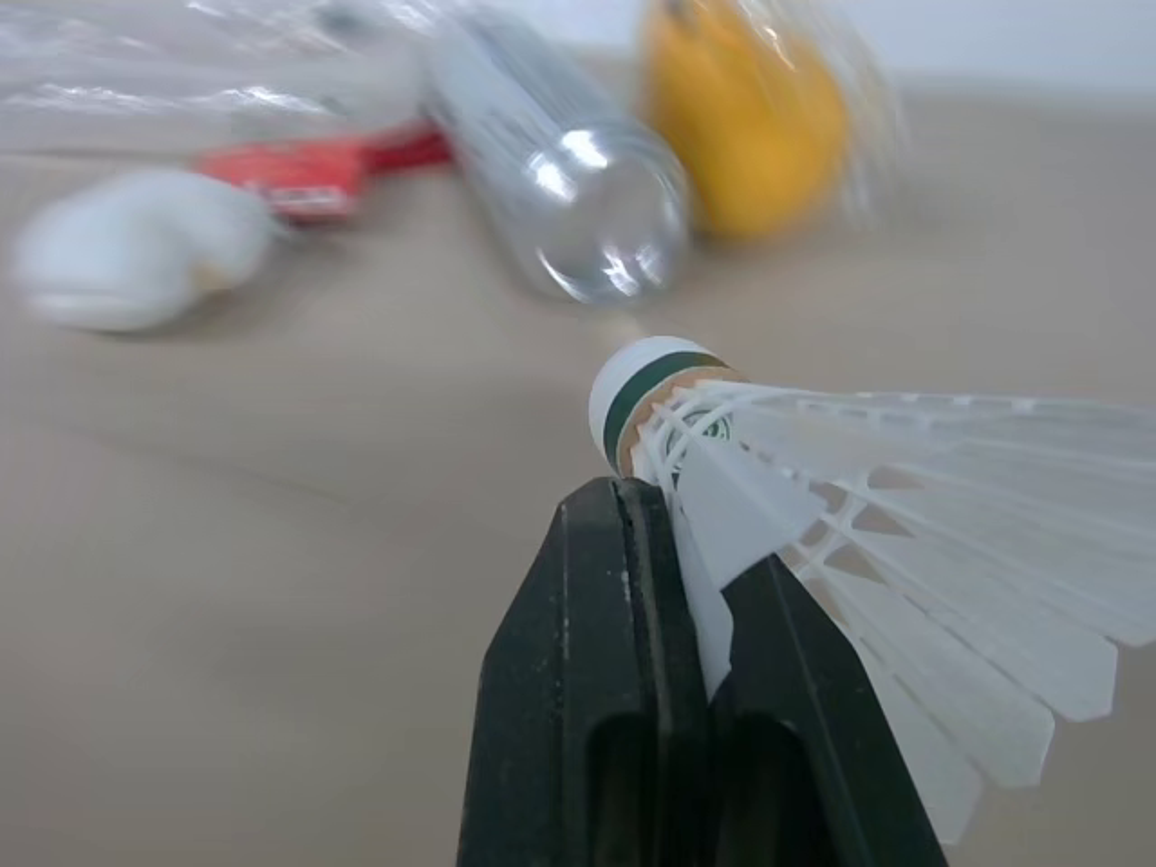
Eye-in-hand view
- longest side of the white shuttlecock @ (118,257): 7.5 centimetres.
- depth to the white shuttlecock @ (118,257): 20.6 centimetres.
- the white shuttlecock @ (118,257) width, estimated: 4.6 centimetres.
